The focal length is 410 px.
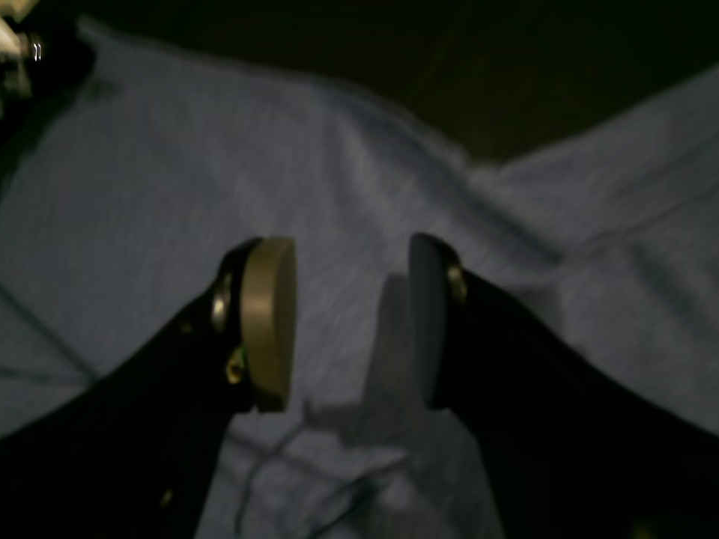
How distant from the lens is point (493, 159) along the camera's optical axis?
25.1cm

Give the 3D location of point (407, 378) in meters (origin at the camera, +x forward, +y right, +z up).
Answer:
(0.226, 0.026, -0.060)

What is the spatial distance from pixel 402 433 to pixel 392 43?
263 mm

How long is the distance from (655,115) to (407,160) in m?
0.142

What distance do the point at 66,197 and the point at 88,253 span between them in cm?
6.0

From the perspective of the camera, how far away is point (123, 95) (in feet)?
1.131

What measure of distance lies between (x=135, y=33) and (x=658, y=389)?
472 mm

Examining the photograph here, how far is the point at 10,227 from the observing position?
32.6 cm

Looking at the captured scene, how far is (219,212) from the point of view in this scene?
0.949ft

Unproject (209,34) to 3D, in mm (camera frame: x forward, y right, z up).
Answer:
(346, -128, 200)

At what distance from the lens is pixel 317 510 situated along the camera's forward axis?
0.210 m

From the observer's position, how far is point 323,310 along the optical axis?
0.252 metres

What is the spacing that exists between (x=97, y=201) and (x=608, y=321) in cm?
35.8

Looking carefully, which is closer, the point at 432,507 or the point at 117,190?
the point at 432,507

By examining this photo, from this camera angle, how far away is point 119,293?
28.5cm

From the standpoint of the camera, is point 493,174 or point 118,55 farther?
point 118,55

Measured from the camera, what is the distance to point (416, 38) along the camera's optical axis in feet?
0.965

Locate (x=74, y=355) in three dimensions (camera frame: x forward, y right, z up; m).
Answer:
(0.275, -0.196, -0.060)

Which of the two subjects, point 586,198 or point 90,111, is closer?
point 586,198

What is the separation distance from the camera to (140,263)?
0.289 meters

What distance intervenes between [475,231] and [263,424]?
167 mm
